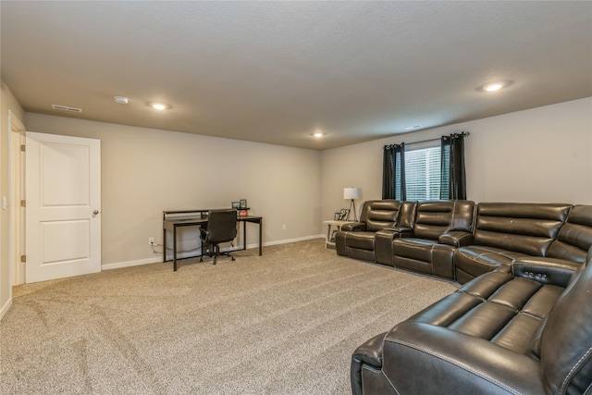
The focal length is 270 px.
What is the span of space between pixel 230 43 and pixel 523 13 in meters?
1.95

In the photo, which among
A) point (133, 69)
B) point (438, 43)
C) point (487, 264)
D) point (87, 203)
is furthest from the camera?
point (87, 203)

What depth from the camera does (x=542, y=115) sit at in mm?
3717

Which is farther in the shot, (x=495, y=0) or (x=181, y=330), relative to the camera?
(x=181, y=330)

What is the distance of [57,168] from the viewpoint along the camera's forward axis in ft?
12.4

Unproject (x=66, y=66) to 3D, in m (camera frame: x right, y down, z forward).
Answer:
(-2.02, -1.15, 2.41)

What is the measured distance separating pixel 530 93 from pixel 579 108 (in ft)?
2.78

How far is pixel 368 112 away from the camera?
3842mm

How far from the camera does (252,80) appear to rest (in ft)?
8.93

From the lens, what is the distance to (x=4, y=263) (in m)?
2.68

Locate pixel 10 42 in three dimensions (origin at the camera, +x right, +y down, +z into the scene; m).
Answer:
(-2.10, -1.15, 2.03)

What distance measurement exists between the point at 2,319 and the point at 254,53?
3306mm

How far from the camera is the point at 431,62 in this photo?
94.3 inches

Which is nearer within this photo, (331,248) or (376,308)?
(376,308)

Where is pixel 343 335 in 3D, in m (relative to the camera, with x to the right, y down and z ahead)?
(0.39, 1.13, 2.25)

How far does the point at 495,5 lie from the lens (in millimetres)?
1661

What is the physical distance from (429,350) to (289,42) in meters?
2.07

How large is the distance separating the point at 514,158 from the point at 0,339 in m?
6.08

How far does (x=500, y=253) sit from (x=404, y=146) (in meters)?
2.72

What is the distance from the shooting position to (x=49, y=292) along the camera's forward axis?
3.23 metres

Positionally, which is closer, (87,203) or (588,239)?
(588,239)

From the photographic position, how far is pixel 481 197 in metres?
4.41

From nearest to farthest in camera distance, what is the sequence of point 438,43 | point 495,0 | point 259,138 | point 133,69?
point 495,0 < point 438,43 < point 133,69 < point 259,138
